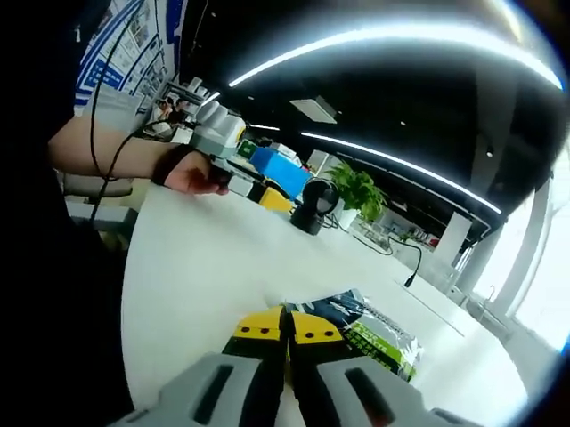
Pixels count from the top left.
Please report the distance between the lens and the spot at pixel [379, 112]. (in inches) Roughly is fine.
109 in.
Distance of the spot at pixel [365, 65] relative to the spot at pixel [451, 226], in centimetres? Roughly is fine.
I get 461 cm.
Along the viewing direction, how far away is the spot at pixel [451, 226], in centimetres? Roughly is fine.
About 395 cm from the camera.
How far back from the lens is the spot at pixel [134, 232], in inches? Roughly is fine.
Approximately 5 in.
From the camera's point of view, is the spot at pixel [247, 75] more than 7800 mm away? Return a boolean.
False
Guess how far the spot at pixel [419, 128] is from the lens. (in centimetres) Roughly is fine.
It's 241 cm away.
